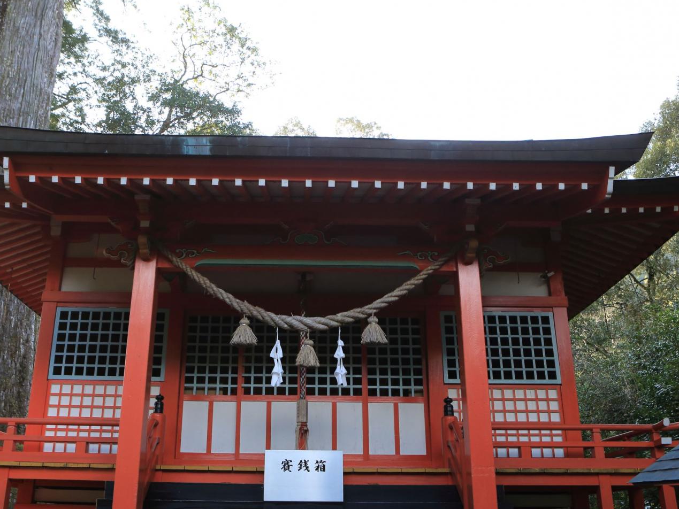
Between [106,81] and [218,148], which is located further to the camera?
[106,81]

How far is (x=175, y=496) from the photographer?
259 inches

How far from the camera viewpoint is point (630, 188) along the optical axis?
23.2 feet

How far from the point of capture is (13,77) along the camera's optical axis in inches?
510

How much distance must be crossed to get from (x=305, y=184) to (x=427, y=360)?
299 centimetres

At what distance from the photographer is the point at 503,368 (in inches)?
316

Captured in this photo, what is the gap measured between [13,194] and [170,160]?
69.8 inches

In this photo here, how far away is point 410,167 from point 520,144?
1.06m

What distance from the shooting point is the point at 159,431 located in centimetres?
712

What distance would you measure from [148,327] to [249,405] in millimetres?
1963

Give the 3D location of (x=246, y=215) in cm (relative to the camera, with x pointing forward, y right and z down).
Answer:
(702, -102, -43)

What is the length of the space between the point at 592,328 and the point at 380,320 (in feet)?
52.4

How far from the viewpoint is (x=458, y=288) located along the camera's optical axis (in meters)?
6.97

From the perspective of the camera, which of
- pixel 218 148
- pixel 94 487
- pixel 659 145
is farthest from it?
pixel 659 145

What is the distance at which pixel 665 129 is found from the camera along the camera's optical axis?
20366mm

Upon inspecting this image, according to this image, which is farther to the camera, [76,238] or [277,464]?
[76,238]

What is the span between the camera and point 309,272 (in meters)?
8.14

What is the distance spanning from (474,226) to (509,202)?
0.45 m

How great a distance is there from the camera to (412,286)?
6830 millimetres

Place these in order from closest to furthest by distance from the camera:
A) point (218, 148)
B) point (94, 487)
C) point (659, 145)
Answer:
1. point (218, 148)
2. point (94, 487)
3. point (659, 145)

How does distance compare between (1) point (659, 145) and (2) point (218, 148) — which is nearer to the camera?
(2) point (218, 148)

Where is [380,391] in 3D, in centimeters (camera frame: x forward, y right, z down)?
(810, 51, 173)

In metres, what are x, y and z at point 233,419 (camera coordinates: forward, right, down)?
(7.84, -1.32, 2.05)
